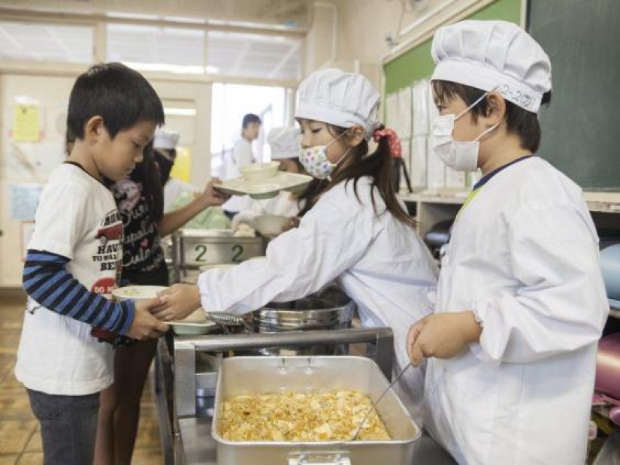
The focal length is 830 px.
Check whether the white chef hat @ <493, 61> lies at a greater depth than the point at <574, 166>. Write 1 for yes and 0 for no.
0
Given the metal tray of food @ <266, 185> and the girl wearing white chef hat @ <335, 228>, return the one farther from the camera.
The metal tray of food
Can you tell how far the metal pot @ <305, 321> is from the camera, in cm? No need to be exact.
183 centimeters
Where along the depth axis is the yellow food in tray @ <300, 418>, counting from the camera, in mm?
1645 millimeters
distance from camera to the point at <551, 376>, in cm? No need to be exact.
155 centimeters
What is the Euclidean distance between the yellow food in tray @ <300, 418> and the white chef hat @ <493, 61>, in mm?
798 millimeters
